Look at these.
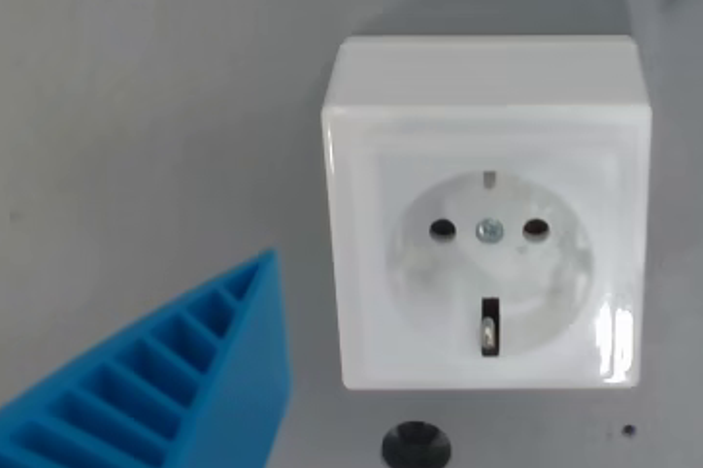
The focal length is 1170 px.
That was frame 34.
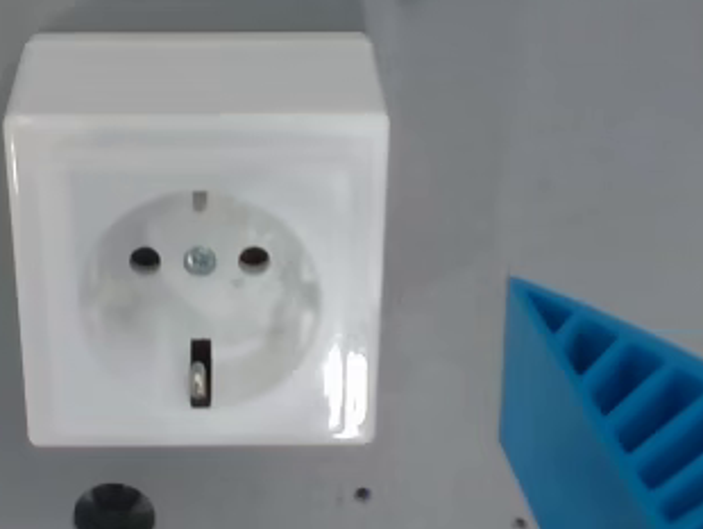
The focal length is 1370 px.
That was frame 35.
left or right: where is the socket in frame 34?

Right

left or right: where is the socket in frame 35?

Left

